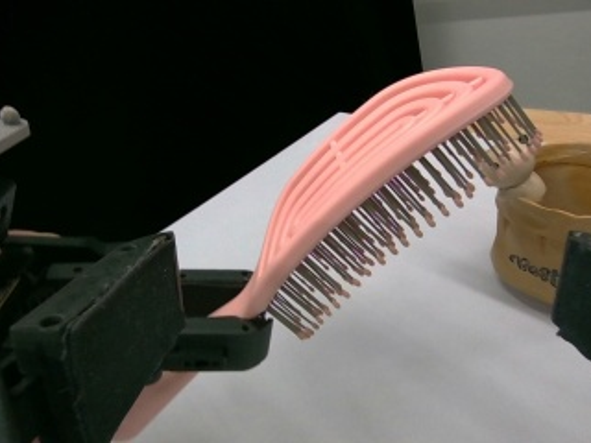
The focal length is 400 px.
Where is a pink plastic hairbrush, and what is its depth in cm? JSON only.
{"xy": [444, 128], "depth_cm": 11.9}
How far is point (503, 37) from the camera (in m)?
1.346
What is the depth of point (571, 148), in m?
0.237
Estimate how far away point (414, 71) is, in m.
1.506
